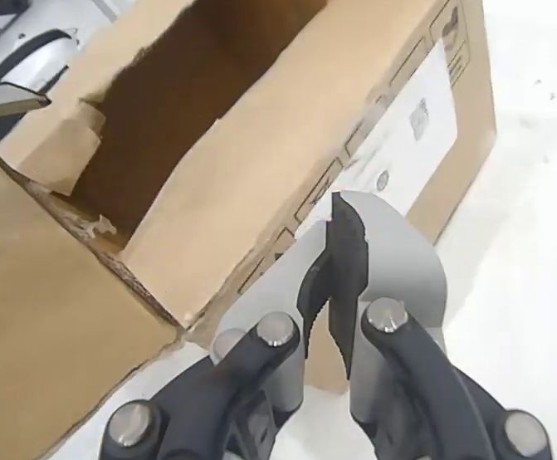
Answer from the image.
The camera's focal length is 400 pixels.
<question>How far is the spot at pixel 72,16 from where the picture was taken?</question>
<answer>312.8cm.</answer>
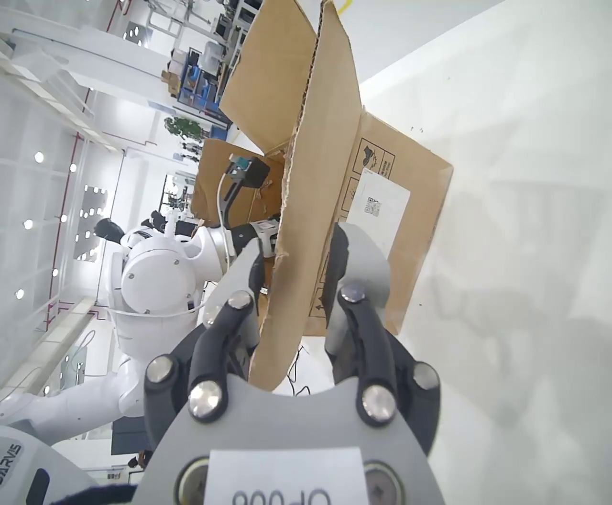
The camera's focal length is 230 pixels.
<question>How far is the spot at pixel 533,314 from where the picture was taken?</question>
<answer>18.9cm.</answer>
